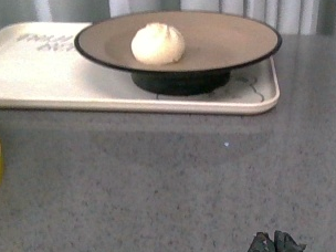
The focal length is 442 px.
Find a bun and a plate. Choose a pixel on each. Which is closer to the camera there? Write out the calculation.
Bun: pixel (157, 43), depth ≈ 47.7 cm
Plate: pixel (225, 38), depth ≈ 56.1 cm
Comparison: 47.7 < 56.1
Answer: bun
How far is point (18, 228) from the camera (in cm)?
29.1
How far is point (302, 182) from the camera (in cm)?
34.3
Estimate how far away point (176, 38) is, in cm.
48.8
